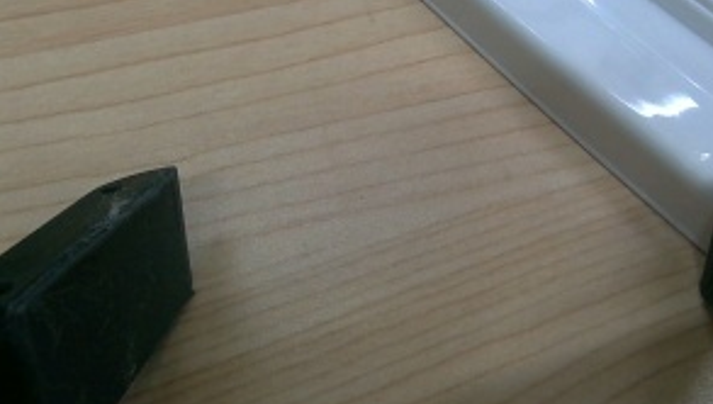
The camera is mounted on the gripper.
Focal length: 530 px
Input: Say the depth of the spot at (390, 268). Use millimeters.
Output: around 98 millimeters
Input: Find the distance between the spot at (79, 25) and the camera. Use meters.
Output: around 0.124 meters
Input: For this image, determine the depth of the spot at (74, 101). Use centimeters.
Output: around 11.6 centimeters
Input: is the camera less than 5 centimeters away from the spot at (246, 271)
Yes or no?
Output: no
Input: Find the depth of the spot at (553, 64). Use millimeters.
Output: around 101 millimeters
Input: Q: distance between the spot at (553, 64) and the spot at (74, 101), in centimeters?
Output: around 10.1 centimeters
